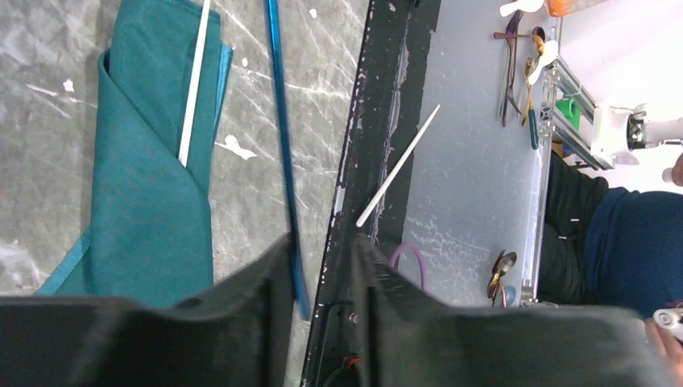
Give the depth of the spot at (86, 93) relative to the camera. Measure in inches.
10.1
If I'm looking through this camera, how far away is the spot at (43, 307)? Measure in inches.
1.3
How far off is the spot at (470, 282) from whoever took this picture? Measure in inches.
22.7
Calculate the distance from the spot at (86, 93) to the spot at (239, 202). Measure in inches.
5.7
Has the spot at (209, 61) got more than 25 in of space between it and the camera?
nope
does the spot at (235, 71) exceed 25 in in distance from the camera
nope
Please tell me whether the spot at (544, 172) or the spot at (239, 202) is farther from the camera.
spot at (544, 172)
